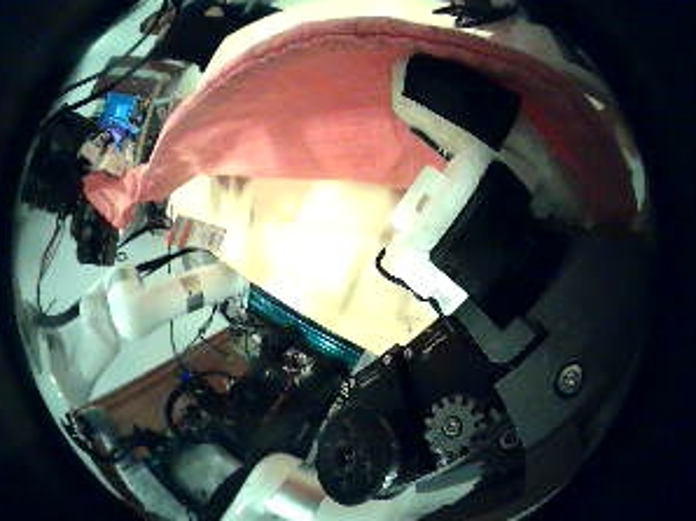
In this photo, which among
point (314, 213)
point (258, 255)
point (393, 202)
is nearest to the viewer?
point (393, 202)

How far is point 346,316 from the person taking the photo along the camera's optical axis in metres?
0.289

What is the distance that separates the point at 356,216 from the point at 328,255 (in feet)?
0.250

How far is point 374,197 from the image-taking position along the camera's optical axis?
235 millimetres

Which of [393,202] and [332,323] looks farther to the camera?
[332,323]

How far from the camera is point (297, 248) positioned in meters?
0.293

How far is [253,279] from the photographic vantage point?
34.4 cm

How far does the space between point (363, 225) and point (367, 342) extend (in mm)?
193

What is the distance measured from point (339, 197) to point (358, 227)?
0.174 ft

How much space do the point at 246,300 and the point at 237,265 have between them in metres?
0.120

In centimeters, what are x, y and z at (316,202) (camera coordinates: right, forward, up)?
(-4.8, 26.3, 9.1)

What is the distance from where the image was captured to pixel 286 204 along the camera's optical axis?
0.923 feet

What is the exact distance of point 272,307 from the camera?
1.349ft

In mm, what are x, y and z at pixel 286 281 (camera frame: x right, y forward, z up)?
(-114, 315, -40)

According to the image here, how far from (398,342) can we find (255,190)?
1.221 ft

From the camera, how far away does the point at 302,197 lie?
10.59 inches

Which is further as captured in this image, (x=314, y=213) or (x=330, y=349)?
(x=330, y=349)

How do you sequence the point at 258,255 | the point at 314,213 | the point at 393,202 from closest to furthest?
the point at 393,202 < the point at 314,213 < the point at 258,255

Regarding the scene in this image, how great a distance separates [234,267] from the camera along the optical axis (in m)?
0.361

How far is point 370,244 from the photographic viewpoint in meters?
0.251

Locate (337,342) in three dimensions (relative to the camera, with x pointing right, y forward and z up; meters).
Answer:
(-0.021, 0.365, -0.178)

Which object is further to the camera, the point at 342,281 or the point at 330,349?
the point at 330,349

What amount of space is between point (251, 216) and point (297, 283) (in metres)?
0.165
